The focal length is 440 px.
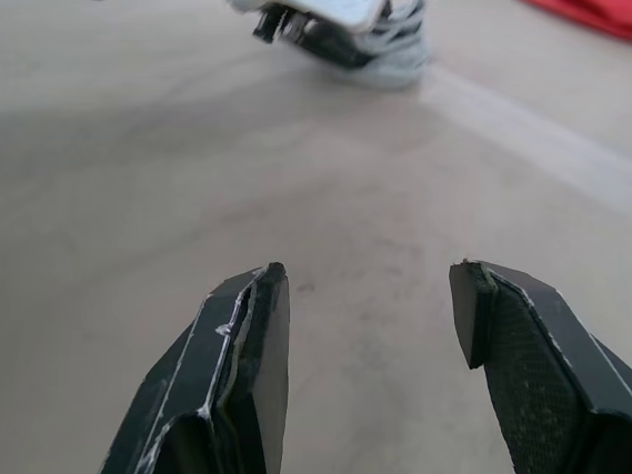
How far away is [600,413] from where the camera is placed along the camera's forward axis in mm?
54

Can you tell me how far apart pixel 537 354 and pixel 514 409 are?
0.01m

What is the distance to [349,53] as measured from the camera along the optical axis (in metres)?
0.30

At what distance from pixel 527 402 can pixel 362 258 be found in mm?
131

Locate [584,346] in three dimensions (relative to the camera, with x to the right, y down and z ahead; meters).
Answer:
(0.039, 0.016, 0.062)

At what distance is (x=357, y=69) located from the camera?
0.31 meters

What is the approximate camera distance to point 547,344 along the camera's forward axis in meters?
0.06

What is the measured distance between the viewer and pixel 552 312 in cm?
6.8

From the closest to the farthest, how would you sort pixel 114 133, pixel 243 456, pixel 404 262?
pixel 243 456 < pixel 404 262 < pixel 114 133

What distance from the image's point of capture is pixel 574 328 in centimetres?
6.5

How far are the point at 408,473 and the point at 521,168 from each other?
0.19m

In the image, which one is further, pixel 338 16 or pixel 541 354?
pixel 338 16

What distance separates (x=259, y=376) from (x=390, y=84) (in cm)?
28.6

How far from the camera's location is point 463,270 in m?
0.09

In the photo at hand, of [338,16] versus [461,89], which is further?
[461,89]

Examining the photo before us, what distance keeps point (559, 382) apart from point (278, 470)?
0.05 metres

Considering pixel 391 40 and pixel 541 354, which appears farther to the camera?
pixel 391 40

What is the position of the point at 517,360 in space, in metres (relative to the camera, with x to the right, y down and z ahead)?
(0.034, 0.021, 0.072)

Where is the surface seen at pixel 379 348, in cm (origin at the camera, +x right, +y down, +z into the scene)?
(2.4, 4.2, 16.4)

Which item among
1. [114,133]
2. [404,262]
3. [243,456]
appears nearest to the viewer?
[243,456]

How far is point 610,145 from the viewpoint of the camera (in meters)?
0.27

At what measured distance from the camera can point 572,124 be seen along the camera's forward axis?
0.28 m

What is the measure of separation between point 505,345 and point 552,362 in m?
0.01
